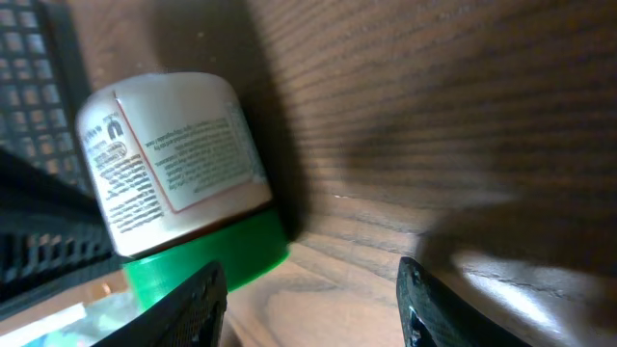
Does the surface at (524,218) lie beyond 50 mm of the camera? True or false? true
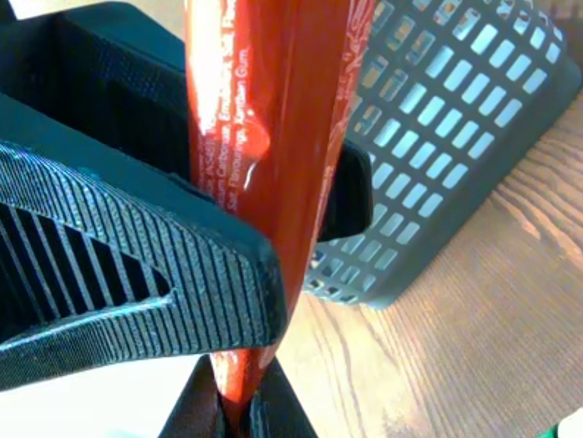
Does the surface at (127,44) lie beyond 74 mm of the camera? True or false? true
